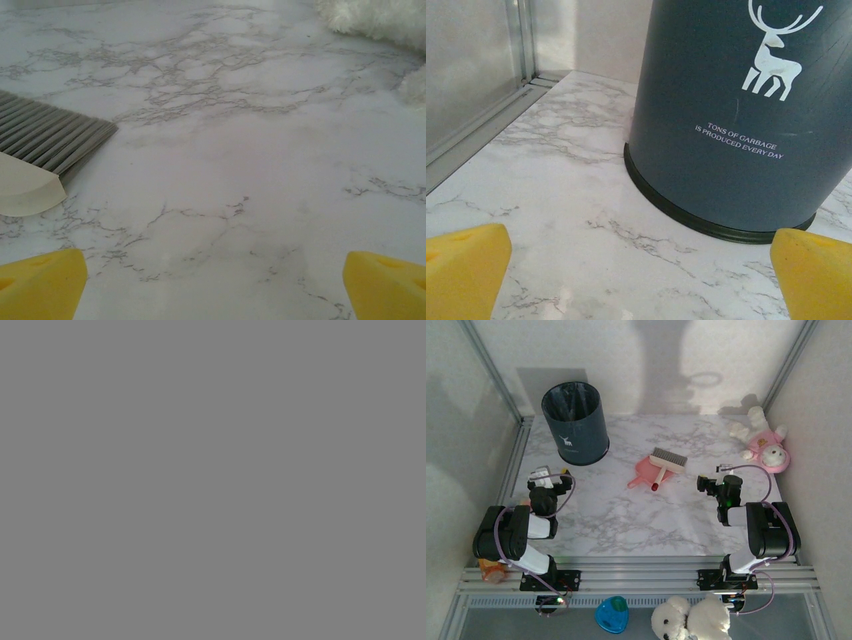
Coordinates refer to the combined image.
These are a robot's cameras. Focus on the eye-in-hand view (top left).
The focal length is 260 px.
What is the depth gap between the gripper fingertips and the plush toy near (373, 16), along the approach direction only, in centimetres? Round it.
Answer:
Along the tool axis, the plush toy near (373, 16) sits beyond the tool tip by 21 cm.
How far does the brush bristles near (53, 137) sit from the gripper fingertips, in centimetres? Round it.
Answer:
Distance from the claw tips to the brush bristles near (53, 137) is estimated at 18 cm.
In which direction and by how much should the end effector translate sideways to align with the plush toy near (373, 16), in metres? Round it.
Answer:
The left/right gap between the gripper fingers and the plush toy near (373, 16) measures 0.15 m to the right.
